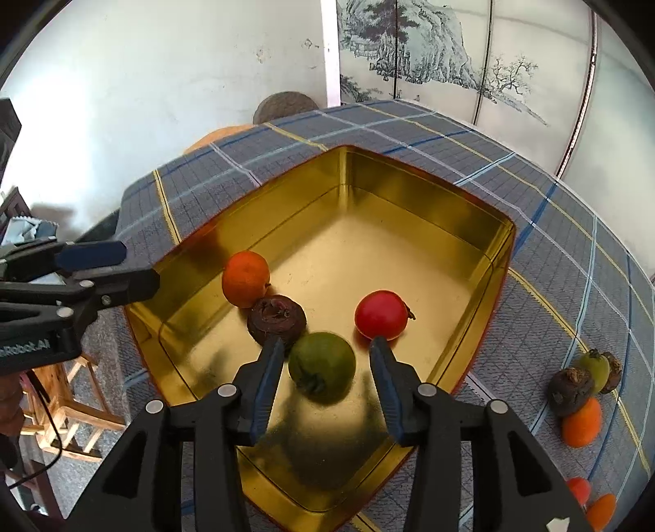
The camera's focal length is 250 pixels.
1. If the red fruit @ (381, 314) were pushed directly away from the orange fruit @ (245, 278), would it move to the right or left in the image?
right
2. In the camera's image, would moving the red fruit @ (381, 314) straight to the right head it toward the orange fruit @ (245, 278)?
no
